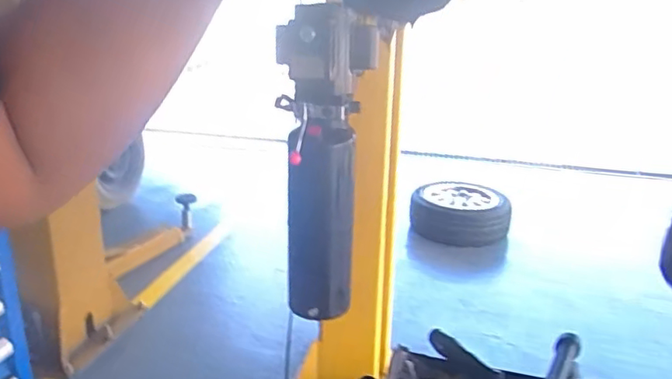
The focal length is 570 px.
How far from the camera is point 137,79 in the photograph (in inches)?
12.85

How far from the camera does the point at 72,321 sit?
213.7 cm

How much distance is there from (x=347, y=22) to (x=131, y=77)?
1.064 meters

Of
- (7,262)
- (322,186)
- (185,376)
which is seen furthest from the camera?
(185,376)

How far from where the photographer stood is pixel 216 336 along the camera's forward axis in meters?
2.341

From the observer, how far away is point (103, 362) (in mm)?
2148

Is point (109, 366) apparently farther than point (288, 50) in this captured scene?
Yes

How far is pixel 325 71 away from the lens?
131.9cm

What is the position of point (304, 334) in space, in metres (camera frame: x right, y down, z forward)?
(-0.126, 0.570, 2.255)

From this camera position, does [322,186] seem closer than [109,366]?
Yes

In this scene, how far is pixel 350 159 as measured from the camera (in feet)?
4.842

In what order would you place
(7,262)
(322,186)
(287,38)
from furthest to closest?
(322,186) → (287,38) → (7,262)

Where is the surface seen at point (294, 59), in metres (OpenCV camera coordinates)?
(-0.097, -0.300, 1.302)

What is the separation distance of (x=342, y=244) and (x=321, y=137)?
0.293m

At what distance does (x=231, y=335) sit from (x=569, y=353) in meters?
1.787

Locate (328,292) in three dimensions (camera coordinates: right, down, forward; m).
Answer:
(-0.021, 0.271, 1.507)

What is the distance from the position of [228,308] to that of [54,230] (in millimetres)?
784

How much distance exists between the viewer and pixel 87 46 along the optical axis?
320 millimetres

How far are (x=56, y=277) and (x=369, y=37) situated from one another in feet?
5.110

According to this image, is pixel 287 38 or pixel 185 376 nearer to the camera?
pixel 287 38

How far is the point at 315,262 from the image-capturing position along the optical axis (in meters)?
1.524

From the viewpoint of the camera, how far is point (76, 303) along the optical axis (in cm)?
217.8

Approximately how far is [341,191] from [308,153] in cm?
13.4
